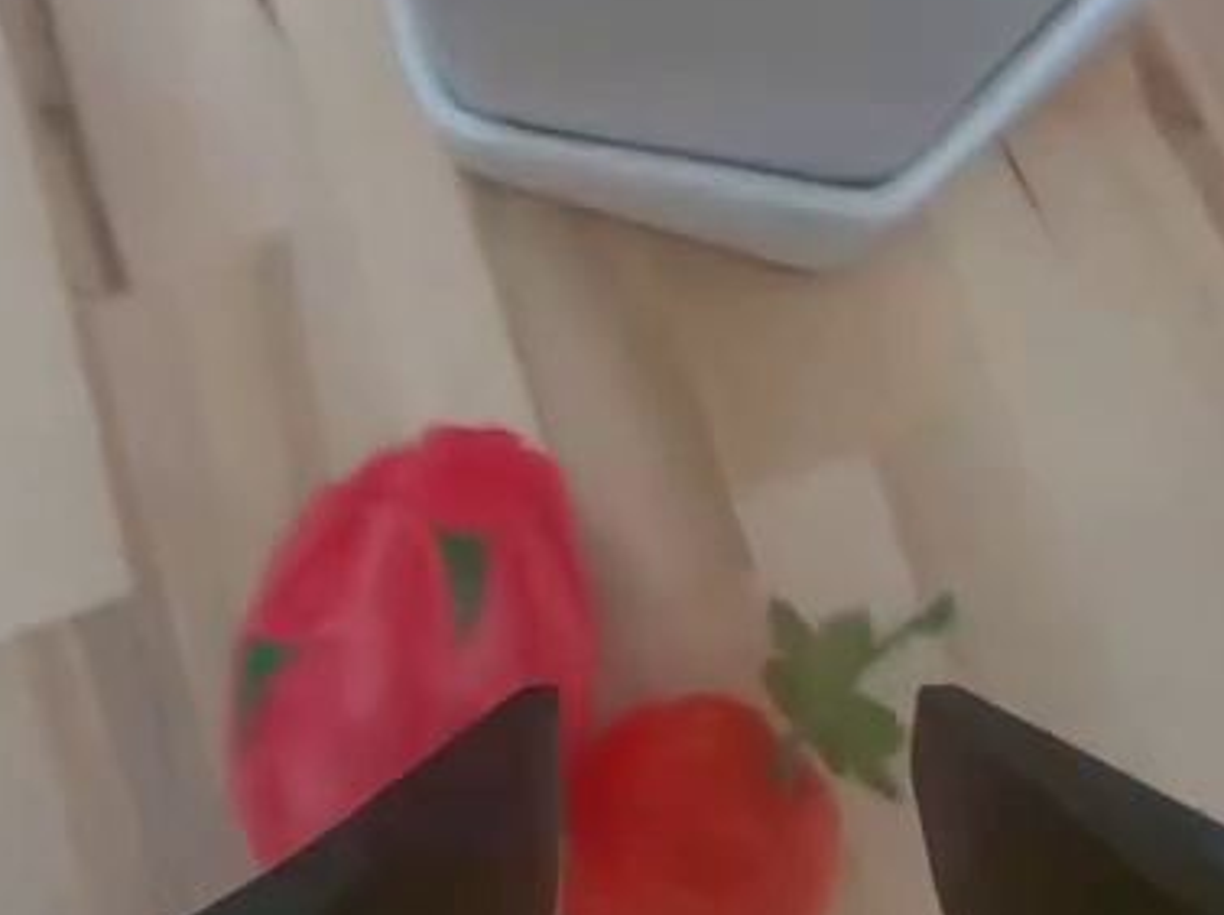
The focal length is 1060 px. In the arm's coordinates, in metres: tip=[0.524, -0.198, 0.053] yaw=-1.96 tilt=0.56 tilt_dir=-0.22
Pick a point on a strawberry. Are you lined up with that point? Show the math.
Strawberry: pixel (702, 803)
Spot straight below the gripper: (759, 722)
Error right in the image ≈ -0.007 m
Error up in the image ≈ -0.009 m
Image right, in the arm's axes = (cos(yaw), sin(yaw)) = (cos(-1.96), sin(-1.96)) = (-0.379, -0.925)
Image up, in the arm's axes = (-sin(yaw), cos(yaw)) = (0.925, -0.379)
Move = error right · image right + error up · image up = -0.007 · (-0.379, -0.925) + (-0.009) · (0.925, -0.379) = (-0.006, 0.010) m
New position = tip + move = (0.524, -0.198) + (-0.006, 0.010) = (0.518, -0.188) m
Distance to move = √((-0.006)² + 0.010²) = 0.012 m
Lined up (within 0.02 m)? 0.012 < 0.02, so yes
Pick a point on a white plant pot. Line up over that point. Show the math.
White plant pot: pixel (738, 95)
Spot straight below the gripper: (759, 722)
Error right in the image ≈ -0.002 m
Error up in the image ≈ 0.079 m
Image right, in the arm's axes = (cos(yaw), sin(yaw)) = (cos(-1.96), sin(-1.96)) = (-0.379, -0.925)
Image up, in the arm's axes = (-sin(yaw), cos(yaw)) = (0.925, -0.379)
Move = error right · image right + error up · image up = -0.002 · (-0.379, -0.925) + 0.079 · (0.925, -0.379) = (0.074, -0.028) m
New position = tip + move = (0.524, -0.198) + (0.074, -0.028) = (0.598, -0.226) m
Distance to move = √(0.074² + (-0.028)²) = 0.079 m
Lined up already (within 0.02 m)? 0.079 ≥ 0.02, so no
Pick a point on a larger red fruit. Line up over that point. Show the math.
Larger red fruit: pixel (420, 611)
Spot straight below the gripper: (759, 722)
Error right in the image ≈ -0.040 m
Error up in the image ≈ 0.013 m
Image right, in the arm's axes = (cos(yaw), sin(yaw)) = (cos(-1.96), sin(-1.96)) = (-0.379, -0.925)
Image up, in the arm's axes = (-sin(yaw), cos(yaw)) = (0.925, -0.379)
Move = error right · image right + error up · image up = -0.040 · (-0.379, -0.925) + 0.013 · (0.925, -0.379) = (0.027, 0.032) m
New position = tip + move = (0.524, -0.198) + (0.027, 0.032) = (0.551, -0.166) m
Distance to move = √(0.027² + 0.032²) = 0.042 m
Lined up already (within 0.02 m)? 0.042 ≥ 0.02, so no
